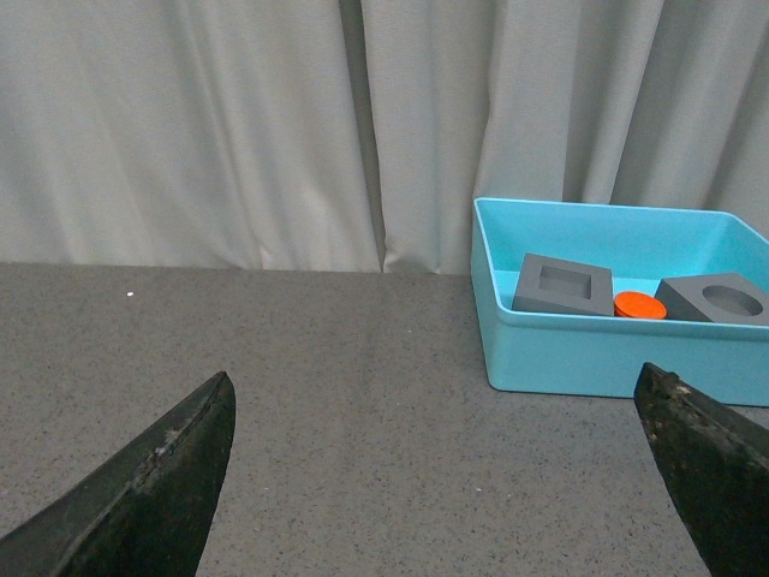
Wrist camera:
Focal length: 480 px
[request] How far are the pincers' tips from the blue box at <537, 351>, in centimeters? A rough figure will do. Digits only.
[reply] 35
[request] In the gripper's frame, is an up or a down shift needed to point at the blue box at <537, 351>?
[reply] down
